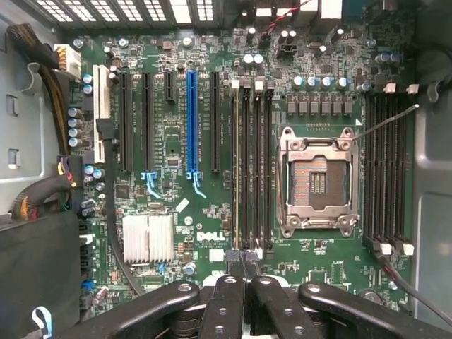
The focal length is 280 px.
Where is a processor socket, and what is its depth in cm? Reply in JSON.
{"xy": [318, 178], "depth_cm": 26.2}
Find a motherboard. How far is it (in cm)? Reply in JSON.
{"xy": [242, 153], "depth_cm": 26.1}
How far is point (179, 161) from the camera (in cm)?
26.4
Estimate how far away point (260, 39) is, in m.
0.258
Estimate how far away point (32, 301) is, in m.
0.182
